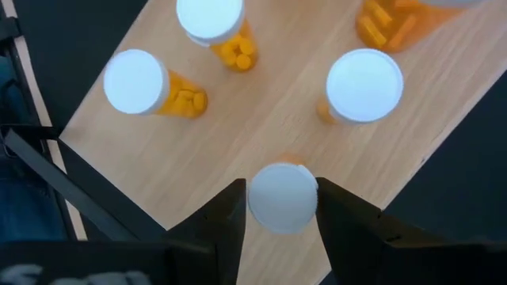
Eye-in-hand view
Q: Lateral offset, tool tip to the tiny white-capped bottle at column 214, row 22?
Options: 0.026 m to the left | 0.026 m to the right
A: 0.026 m to the left
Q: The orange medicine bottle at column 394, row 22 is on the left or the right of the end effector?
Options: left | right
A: right
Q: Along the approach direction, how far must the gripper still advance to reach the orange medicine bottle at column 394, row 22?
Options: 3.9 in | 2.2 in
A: 2.2 in
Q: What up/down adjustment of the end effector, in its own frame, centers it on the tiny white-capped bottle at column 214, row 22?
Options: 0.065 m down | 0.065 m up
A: 0.065 m up
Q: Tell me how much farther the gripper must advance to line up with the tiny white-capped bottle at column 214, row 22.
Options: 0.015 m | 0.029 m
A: 0.015 m
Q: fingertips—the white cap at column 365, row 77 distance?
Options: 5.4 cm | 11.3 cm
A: 5.4 cm
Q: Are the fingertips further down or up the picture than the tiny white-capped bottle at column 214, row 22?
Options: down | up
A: down
